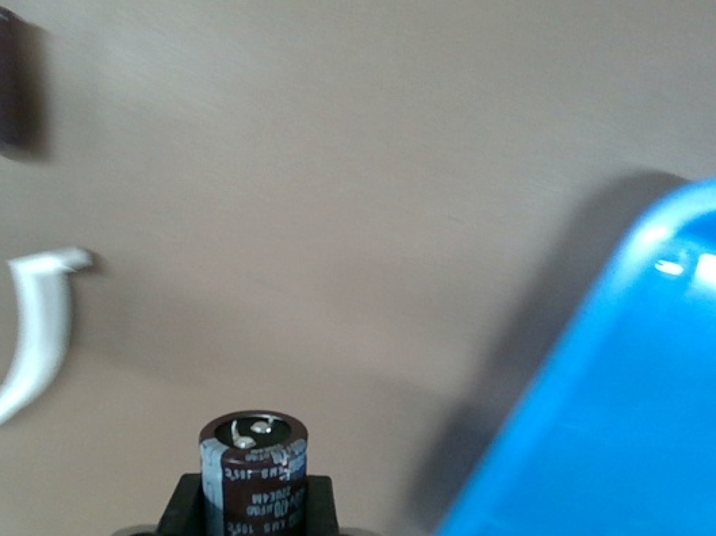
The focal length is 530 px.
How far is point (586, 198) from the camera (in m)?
0.24
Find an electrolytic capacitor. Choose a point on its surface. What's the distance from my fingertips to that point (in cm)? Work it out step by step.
Where the fingertips would meet: at (254, 523), depth ~ 16.4 cm
Electrolytic capacitor: at (252, 516), depth ~ 13.6 cm
Ahead = object depth - fingertip depth = 13.6 - 16.4 = -2.8 cm
Right of the fingertips ~ 0.1 cm
Down from the fingertips ~ -1.3 cm
Straight-line distance = sqrt(ahead**2 + right**2 + down**2) = sqrt((-2.8)**2 + 0.1**2 + (-1.3)**2) = 3.1 cm
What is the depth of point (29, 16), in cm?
25.3
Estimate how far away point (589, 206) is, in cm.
24.5
